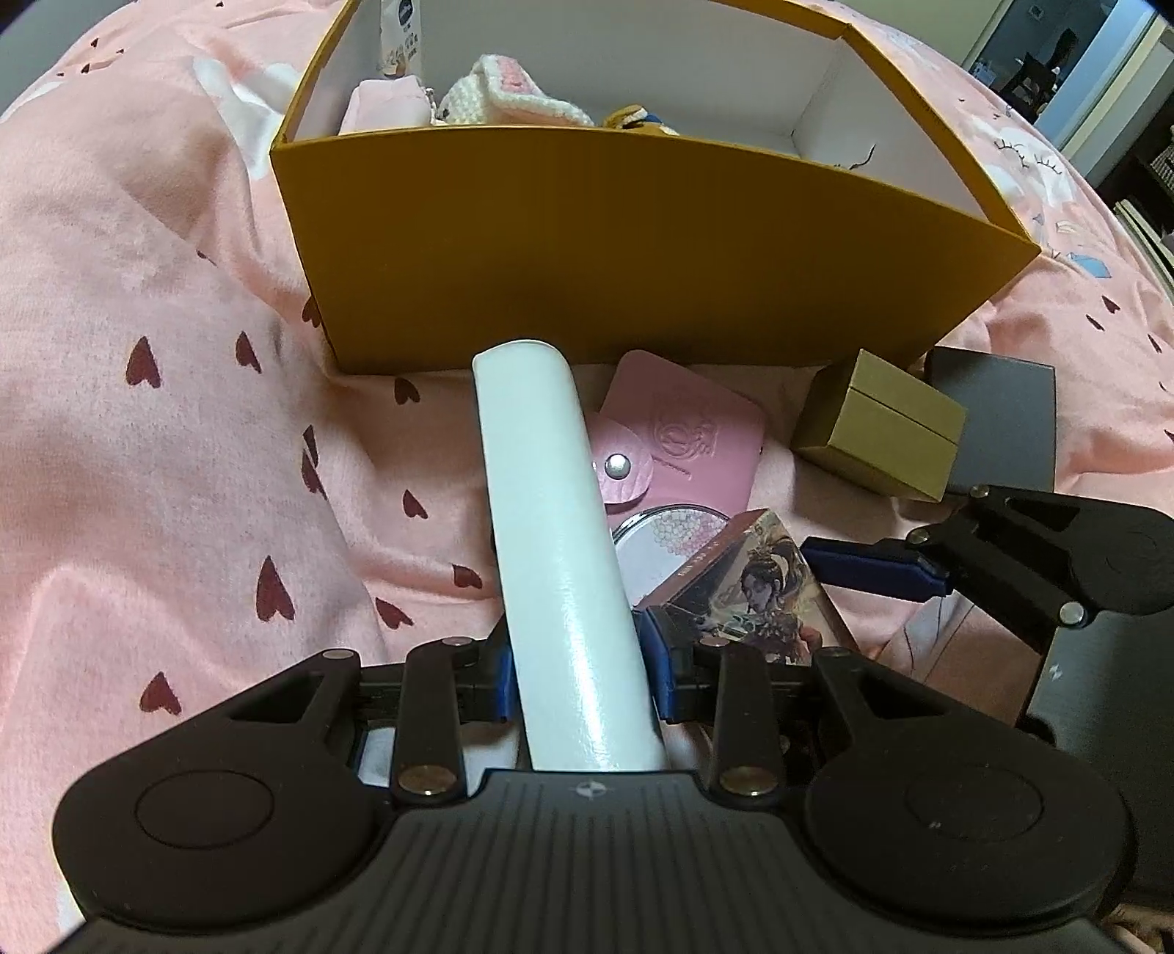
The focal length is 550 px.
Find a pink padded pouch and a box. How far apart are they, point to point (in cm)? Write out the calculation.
Pink padded pouch: pixel (687, 435), depth: about 22.4 cm
Box: pixel (813, 220), depth: about 16.0 cm
Offset in the image plane: about 7.8 cm
Depth offset = 22.4 - 16.0 = 6.4 cm
Straight-line distance = sqrt(offset in the image plane^2 + depth offset^2) = sqrt(7.8^2 + 6.4^2) = 10.1 cm
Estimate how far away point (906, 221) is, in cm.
15.9
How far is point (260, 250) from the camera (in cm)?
17.9
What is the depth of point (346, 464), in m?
0.18
